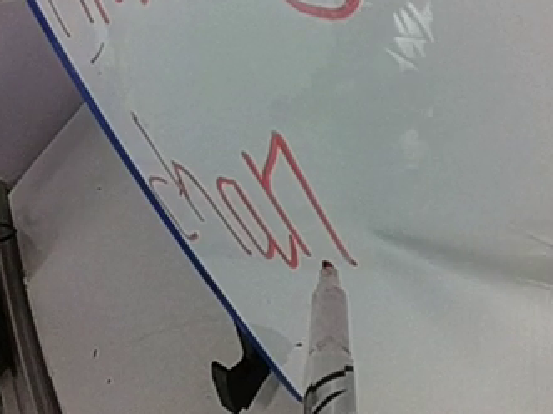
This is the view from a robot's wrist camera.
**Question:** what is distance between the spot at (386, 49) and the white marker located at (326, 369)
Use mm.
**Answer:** around 62 millimeters

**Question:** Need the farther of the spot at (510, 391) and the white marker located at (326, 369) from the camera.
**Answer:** the spot at (510, 391)

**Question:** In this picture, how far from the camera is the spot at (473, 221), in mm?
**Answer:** around 123 millimeters

